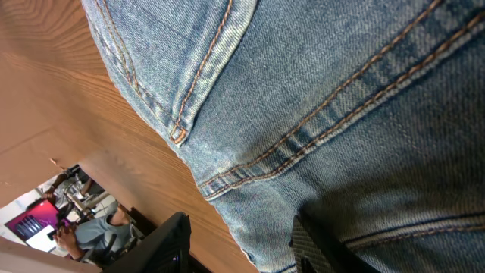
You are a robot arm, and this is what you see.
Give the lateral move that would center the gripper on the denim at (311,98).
right by 20 millimetres
